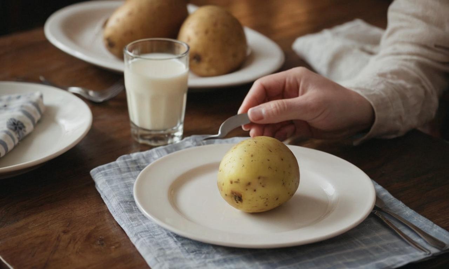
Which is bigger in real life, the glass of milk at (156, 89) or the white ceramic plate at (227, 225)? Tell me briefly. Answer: That's the white ceramic plate.
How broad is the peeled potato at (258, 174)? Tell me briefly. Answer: It's about 7.9 cm across.
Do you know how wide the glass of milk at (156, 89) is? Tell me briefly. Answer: Best guess: 7.1 cm.
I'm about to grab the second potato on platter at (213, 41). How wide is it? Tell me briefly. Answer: I'd say 9.4 cm.
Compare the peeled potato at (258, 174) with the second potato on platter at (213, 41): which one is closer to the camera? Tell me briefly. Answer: The peeled potato is closest.
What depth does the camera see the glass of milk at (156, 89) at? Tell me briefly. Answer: Roughly 85.1 cm.
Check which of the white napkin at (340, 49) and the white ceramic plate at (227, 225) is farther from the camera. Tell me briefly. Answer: the white napkin
